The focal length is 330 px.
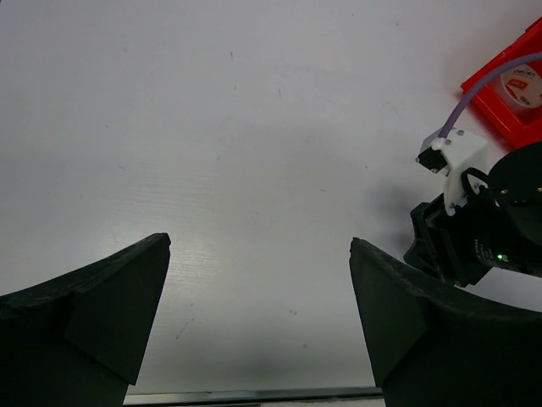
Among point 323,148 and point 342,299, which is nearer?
point 342,299

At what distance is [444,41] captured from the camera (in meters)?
0.568

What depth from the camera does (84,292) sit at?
8.3 cm

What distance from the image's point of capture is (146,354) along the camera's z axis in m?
0.349

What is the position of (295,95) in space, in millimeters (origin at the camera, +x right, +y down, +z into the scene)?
(34, -158, 474)

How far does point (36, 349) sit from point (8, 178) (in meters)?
0.392

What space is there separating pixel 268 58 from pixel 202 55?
94 mm

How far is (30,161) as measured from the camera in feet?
1.232

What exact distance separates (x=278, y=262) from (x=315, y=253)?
0.049 metres

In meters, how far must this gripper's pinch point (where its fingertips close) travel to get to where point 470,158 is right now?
0.245

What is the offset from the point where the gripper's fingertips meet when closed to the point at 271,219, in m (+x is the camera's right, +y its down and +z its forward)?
(0.007, -0.001, 0.268)

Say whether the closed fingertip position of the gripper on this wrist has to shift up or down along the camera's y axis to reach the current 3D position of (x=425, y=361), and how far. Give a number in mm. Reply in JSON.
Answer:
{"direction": "down", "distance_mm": 19}

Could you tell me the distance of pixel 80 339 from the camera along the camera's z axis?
0.082 meters

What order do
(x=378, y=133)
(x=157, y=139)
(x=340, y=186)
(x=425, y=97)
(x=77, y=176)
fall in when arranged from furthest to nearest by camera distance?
(x=425, y=97)
(x=378, y=133)
(x=340, y=186)
(x=157, y=139)
(x=77, y=176)

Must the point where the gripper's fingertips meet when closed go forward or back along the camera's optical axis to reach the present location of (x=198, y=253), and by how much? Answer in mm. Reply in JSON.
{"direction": "forward", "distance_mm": 238}

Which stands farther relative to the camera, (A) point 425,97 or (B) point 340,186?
(A) point 425,97

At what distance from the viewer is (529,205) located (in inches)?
8.70

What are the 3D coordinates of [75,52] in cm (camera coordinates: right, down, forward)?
(-25.0, -19.7, 42.2)

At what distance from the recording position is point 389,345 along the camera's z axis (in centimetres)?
10.0

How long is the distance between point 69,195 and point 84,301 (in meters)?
0.345

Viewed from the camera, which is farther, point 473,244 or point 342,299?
point 342,299

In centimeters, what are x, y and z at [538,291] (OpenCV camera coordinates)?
(38.3, 12.1, 47.1)

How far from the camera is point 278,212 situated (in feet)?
1.385

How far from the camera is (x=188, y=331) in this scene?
0.363 meters

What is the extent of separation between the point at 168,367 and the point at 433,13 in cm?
68.7

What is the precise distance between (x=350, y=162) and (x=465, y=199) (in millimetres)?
173

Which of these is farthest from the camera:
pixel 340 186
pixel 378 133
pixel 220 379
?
pixel 378 133
